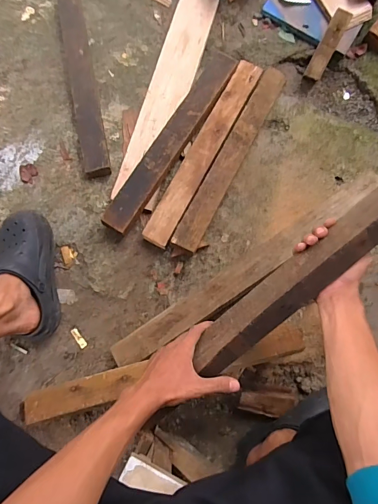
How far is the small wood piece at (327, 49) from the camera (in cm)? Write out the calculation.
Edges: (345, 10), (310, 79)
Physical span ≈ 19.3 cm
Span in pixels = √((345 - 310)² + (79 - 10)²) = 77 px
Focal length ≈ 350 px
Depth = focal length × physical span / span in pixels = 350 × 19.3 / 77 = 87.7 cm
